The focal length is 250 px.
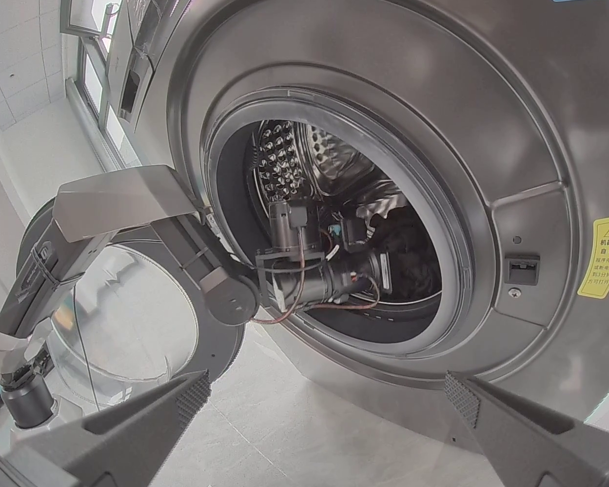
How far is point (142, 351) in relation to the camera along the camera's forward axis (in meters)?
0.41

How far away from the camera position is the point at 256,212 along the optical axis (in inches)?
15.31

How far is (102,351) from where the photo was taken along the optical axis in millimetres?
392

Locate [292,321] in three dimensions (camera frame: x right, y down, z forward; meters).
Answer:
(-0.021, 0.138, 0.438)

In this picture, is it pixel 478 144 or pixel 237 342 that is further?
pixel 237 342

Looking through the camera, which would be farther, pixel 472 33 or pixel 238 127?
pixel 238 127

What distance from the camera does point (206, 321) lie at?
0.41 m

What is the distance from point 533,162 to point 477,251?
0.218ft

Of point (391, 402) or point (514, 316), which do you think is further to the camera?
point (391, 402)

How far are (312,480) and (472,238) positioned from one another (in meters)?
0.58

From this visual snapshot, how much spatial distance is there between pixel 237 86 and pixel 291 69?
0.06 meters

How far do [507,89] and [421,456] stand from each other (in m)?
0.58

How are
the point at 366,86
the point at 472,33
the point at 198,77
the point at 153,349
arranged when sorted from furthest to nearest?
the point at 153,349 → the point at 198,77 → the point at 366,86 → the point at 472,33

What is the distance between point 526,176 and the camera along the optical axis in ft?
0.31

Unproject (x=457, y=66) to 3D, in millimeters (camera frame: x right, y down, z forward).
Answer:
(66, -79, 87)

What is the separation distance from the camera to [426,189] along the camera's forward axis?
0.14 meters

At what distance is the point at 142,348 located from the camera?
412mm

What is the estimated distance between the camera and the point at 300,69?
0.463 ft

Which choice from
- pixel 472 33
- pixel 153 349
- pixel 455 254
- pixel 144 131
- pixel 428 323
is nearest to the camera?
pixel 472 33

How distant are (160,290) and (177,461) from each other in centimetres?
61.3

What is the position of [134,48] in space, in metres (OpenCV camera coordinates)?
(-0.189, -0.212, 0.206)

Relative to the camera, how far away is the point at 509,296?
0.448 ft
